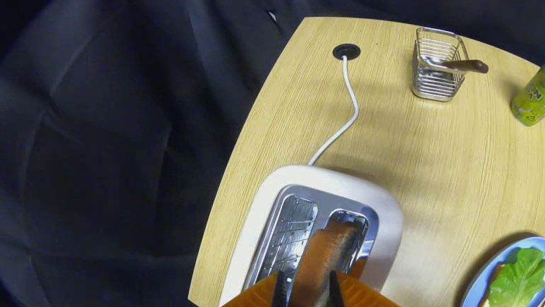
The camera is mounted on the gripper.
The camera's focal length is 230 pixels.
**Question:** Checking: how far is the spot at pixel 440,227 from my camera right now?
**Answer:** 9.6 inches

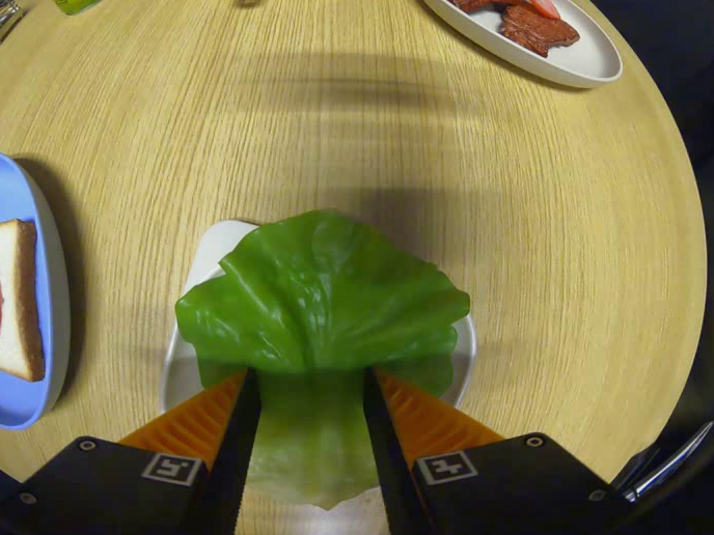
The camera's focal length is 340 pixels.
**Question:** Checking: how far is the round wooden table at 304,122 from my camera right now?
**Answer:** 6.6 inches

